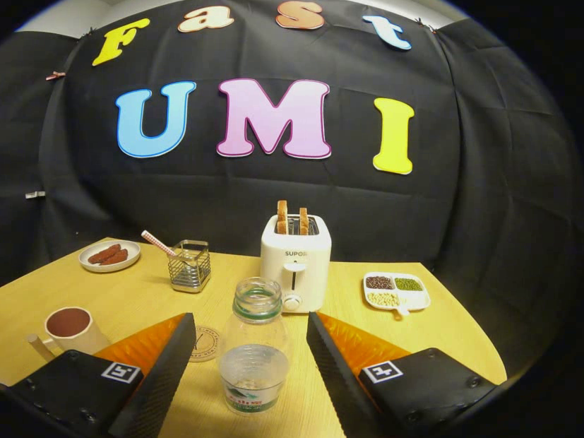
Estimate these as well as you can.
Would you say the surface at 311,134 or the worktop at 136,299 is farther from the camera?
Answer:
the surface at 311,134
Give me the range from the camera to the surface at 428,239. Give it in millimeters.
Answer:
about 767 millimeters
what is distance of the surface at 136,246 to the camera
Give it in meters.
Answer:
about 0.586 meters
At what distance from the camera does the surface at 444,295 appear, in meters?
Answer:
about 0.435 meters
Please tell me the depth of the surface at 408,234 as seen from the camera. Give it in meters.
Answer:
about 0.754 meters
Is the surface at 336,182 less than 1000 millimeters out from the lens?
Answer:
yes
